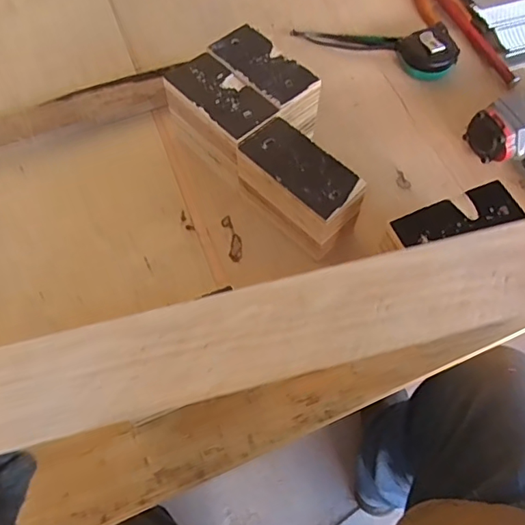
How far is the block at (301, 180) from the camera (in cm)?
51.6
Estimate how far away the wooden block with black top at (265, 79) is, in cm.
57.5
